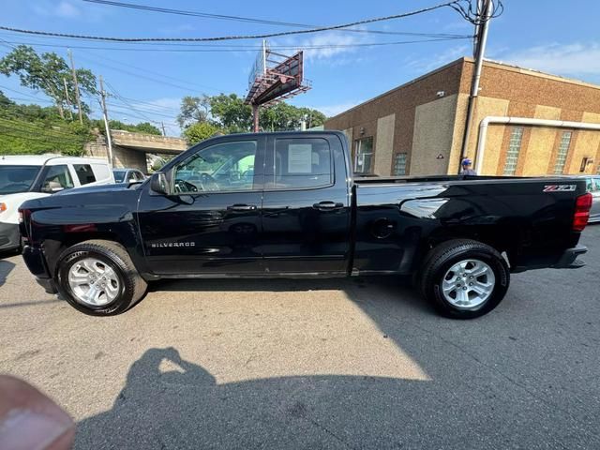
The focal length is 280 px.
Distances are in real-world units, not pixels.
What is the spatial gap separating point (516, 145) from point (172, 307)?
15.1 m

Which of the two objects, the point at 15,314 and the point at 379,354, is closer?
the point at 379,354

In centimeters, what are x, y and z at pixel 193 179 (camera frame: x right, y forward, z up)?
(-116, 308, 50)

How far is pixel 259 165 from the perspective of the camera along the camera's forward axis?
300cm

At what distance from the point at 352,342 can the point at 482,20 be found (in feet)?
36.0

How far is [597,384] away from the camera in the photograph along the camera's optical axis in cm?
215

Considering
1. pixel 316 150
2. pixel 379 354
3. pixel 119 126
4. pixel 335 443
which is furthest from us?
pixel 119 126

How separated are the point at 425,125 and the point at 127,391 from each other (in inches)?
553

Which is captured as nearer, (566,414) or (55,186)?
(566,414)

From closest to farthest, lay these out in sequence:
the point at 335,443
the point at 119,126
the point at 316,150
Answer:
the point at 335,443 → the point at 316,150 → the point at 119,126

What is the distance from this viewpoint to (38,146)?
25.3m

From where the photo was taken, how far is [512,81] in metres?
11.4

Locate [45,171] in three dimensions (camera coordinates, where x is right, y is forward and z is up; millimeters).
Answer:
(-5165, 5711, 1094)

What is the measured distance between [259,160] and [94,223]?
188cm

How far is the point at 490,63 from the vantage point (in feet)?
36.1

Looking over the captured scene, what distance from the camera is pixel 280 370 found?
7.63 ft

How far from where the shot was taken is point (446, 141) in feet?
38.4

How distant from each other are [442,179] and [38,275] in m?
5.01

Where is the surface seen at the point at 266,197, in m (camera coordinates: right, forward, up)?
(-0.35, 2.92, 0.29)

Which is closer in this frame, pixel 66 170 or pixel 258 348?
pixel 258 348

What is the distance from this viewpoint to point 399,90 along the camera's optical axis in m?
14.4

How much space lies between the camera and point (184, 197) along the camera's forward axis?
293cm

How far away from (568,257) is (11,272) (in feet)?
24.9
